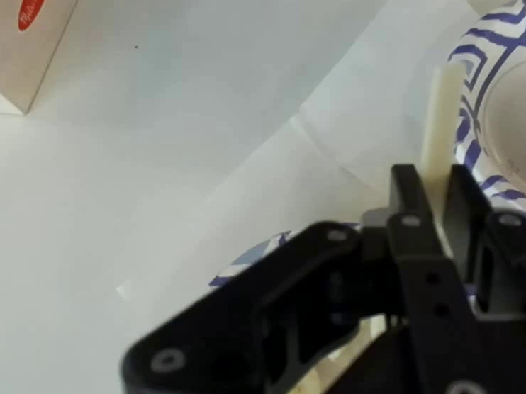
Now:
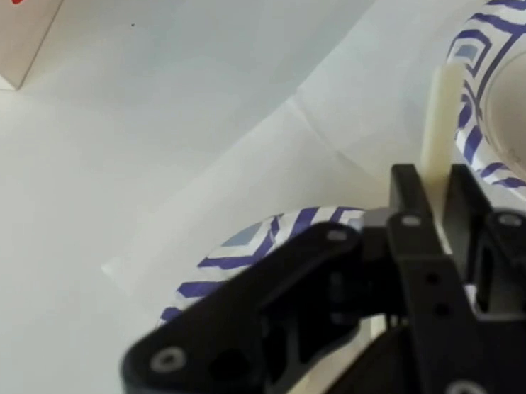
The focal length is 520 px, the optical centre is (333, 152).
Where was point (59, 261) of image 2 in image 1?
[72, 282]
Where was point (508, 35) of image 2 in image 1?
[503, 48]
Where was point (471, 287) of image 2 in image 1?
moved
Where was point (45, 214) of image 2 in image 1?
[56, 236]
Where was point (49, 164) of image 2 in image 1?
[58, 186]
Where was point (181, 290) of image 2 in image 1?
hidden
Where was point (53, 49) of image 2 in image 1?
[59, 73]
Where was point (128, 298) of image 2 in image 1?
[140, 317]
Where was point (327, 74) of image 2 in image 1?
[328, 91]
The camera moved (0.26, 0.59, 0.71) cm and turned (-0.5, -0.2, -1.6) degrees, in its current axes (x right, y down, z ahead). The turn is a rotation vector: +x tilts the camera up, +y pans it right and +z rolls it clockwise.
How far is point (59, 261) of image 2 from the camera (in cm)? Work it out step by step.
Match in image 1: (72, 282)
Lens distortion: small
With the camera's turn undone = (72, 282) rotated by (0.5, 0.2, 1.6) degrees = (71, 270)
Shift in x = 71 − 59 = 12 px
Pixels from centre = 71 − 333 = -262 px
Depth = (focal length × move right − pixels from centre × move ahead) ÷ shift = (520 × 0.26 − (-262) × 0.71) ÷ 12 = (135.2 − (-186.02)) ÷ 12 = 321.22 ÷ 12 = 26.8 cm
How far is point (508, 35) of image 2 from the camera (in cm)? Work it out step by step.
Match in image 1: (503, 48)
Lens distortion: small
With the camera's turn undone = (503, 48) rotated by (0.5, 0.2, 1.6) degrees = (508, 48)
Shift in y = 48 − 35 = 13 px
Pixels from centre = 48 − 152 = -104 px
Depth = (focal length × move down − pixels from centre × move ahead) ÷ shift = (520 × 0.59 − (-104) × 0.71) ÷ 13 = (306.8 − (-73.84)) ÷ 13 = 380.64 ÷ 13 = 29.3 cm
